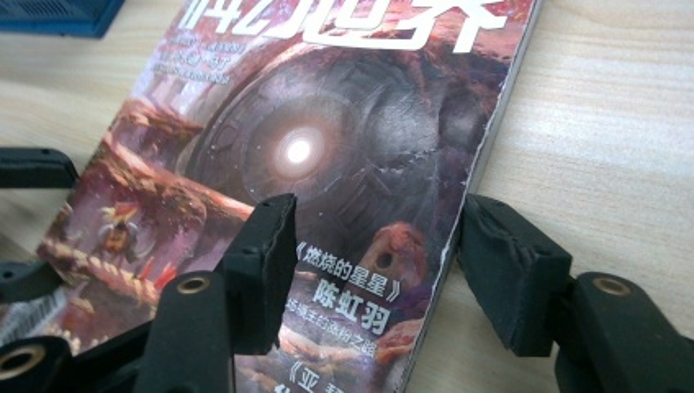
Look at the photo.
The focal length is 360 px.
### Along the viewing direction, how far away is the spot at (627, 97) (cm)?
About 10.8 centimetres from the camera.

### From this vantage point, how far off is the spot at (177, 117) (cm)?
The spot at (177, 117) sits about 17.0 centimetres away.

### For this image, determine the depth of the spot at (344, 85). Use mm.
Its depth is about 141 millimetres.

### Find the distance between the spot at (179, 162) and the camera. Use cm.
It's about 15.8 centimetres away.

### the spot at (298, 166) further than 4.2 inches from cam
Yes.

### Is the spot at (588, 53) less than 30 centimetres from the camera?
Yes.

